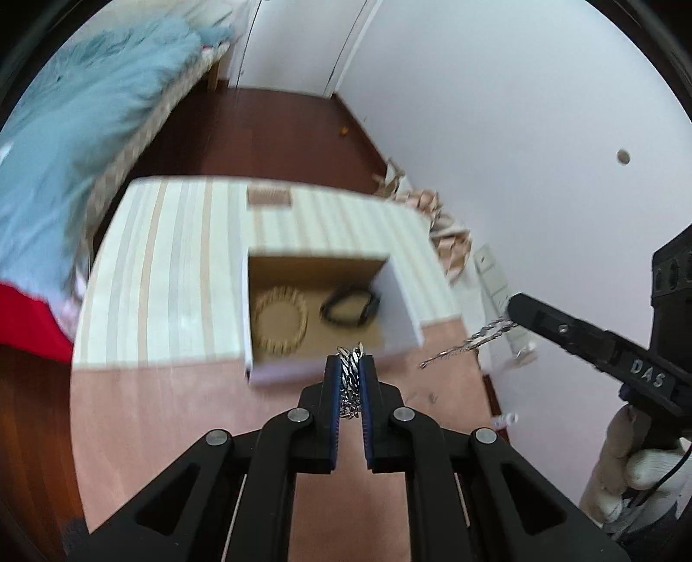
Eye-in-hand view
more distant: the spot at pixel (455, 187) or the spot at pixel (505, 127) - the spot at pixel (455, 187)
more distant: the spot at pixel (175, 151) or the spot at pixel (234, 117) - the spot at pixel (234, 117)
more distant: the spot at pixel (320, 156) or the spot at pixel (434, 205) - the spot at pixel (320, 156)
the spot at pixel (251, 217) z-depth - 37 centimeters
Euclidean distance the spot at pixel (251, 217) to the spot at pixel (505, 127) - 92 centimeters
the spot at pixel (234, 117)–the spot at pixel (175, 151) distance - 54 centimeters
